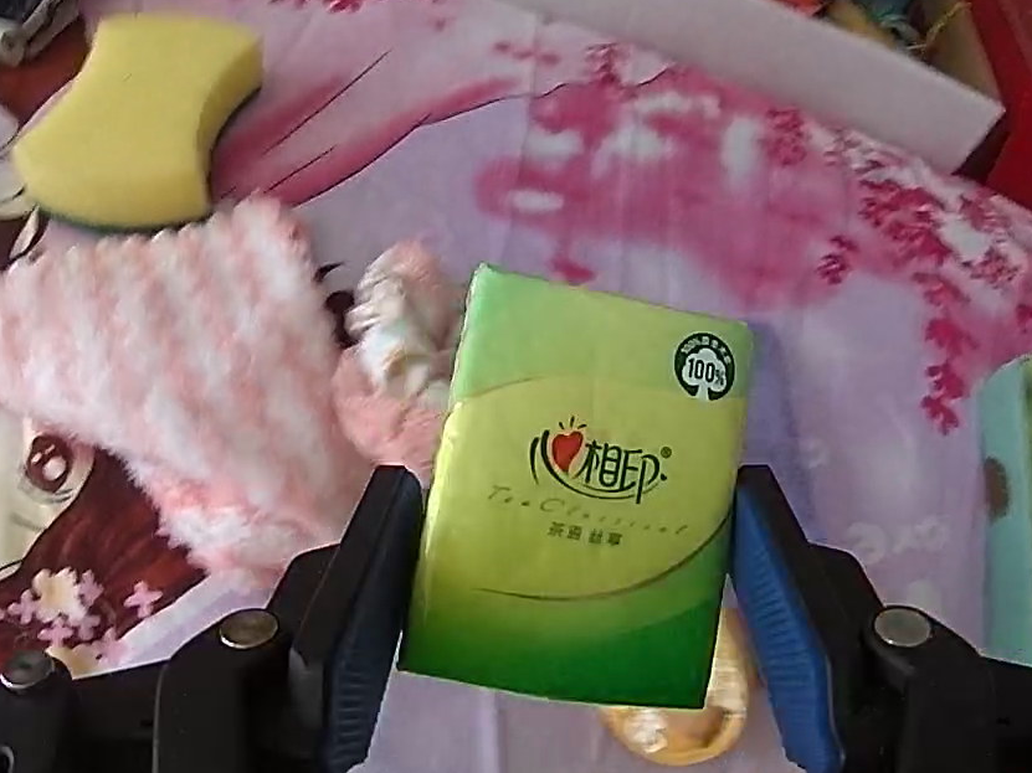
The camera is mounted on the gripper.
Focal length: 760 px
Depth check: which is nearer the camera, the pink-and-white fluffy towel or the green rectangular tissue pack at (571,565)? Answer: The green rectangular tissue pack
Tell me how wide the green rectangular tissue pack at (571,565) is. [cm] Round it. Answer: 4 centimetres
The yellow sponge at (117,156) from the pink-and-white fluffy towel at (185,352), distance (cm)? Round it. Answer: 8 centimetres
